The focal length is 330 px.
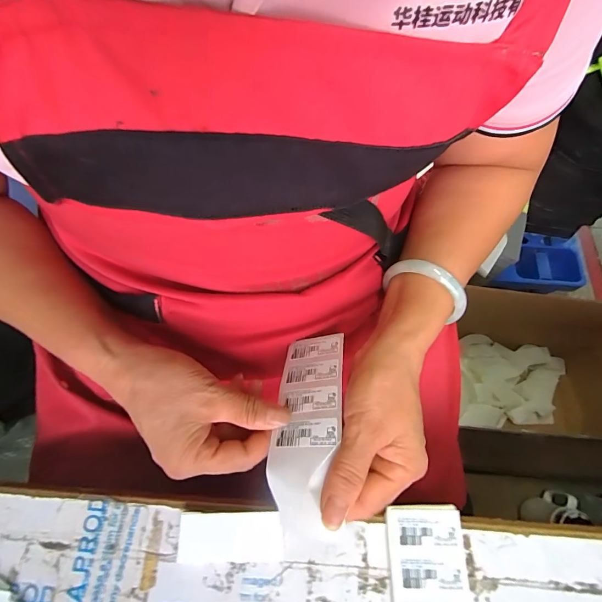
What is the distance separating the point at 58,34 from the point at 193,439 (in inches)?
8.36

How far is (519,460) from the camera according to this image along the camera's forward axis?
0.968 metres

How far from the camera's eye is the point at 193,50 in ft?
0.454

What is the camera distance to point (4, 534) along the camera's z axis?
0.841 feet

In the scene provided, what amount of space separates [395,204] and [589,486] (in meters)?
0.924

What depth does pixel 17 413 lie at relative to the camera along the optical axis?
78.2 centimetres

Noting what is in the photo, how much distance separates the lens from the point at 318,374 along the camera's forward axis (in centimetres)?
26.3

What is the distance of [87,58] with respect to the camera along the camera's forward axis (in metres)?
0.129

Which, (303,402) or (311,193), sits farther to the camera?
(303,402)

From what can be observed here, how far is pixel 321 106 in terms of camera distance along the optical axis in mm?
162

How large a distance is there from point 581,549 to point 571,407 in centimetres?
86.0

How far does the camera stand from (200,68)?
0.143m

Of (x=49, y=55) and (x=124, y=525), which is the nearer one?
(x=49, y=55)

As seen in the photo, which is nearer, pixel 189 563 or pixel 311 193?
pixel 311 193

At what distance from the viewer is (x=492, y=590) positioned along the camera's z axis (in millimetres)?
243

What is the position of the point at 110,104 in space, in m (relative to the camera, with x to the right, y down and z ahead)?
(-0.081, -0.083, 0.141)

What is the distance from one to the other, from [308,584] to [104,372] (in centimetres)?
21.4

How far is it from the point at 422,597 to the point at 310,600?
0.080 meters

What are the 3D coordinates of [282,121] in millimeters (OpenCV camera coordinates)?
(-9, -89, 164)

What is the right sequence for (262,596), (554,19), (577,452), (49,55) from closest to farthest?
(49,55) → (554,19) → (262,596) → (577,452)

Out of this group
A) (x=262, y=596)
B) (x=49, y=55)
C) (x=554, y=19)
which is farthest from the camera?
(x=262, y=596)

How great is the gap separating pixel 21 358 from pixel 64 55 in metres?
0.841

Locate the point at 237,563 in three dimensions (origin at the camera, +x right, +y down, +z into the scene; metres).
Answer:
(-0.048, 0.199, 0.251)
